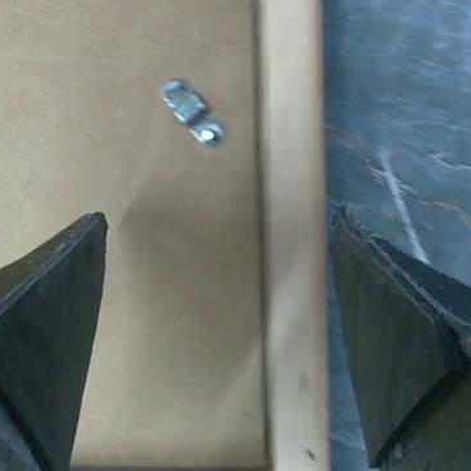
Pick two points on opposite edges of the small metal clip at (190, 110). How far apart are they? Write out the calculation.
Actual span ≈ 2.3 cm
Edges: (164, 84), (221, 141)
Span in the image = √((221 − 164)² + (141 − 84)²) = 81 px
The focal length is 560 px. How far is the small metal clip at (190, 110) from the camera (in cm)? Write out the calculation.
Distance from the camera = focal length × actual span / span in the image = 560 × 2.3 / 81 = 15.9 cm
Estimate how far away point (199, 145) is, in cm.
16.4
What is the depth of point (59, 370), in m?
0.105
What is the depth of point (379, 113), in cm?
16.9
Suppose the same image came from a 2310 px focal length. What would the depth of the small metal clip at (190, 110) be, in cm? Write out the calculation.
Distance from the camera = focal length × actual span / span in the image = 2310 × 2.3 / 81 = 65.6 cm
